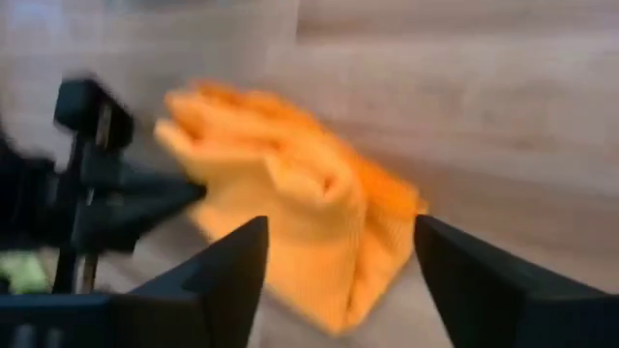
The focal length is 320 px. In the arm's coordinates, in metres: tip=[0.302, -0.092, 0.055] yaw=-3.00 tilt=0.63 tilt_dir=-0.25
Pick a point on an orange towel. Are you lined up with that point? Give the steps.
Orange towel: at (280, 172)
Going straight down, the gripper lands at: (402, 199)
Offset right in the picture: about -0.062 m
Offset up in the picture: about 0.012 m
Picture right, in the arm's axes = (cos(yaw), sin(yaw)) = (cos(-3.00), sin(-3.00)) = (-0.990, -0.141)
Picture up, in the arm's axes = (-sin(yaw), cos(yaw)) = (0.141, -0.990)
Move = offset right * picture right + offset up * picture up = -0.062 * (-0.990, -0.141) + 0.012 * (0.141, -0.990) = (0.063, -0.003) m
Goal = tip + move = (0.302, -0.092) + (0.063, -0.003) = (0.365, -0.095) m
Distance to move = sqrt(0.063^2 + (-0.003)^2) = 0.063 m
Lined up (within 0.02 m)? 0.063 >= 0.02, so no
